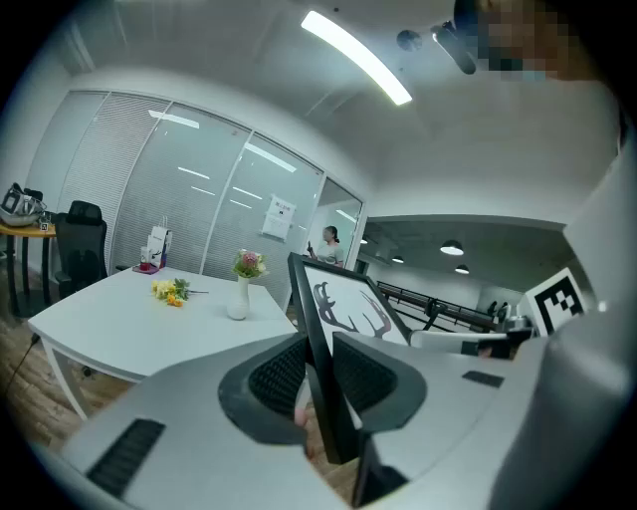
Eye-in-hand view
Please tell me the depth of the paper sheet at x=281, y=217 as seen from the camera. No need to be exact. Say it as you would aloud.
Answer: one hundred eighty-four centimetres
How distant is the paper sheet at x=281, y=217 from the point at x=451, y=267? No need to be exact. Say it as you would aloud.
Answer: five hundred ninety-two centimetres
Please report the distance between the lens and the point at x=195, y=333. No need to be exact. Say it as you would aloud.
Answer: forty-two centimetres
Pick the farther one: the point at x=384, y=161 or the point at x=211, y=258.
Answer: the point at x=384, y=161
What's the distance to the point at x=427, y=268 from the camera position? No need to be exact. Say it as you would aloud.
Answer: four hundred ninety-three centimetres
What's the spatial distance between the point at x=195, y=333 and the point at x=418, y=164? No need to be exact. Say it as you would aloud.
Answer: three hundred twenty-six centimetres
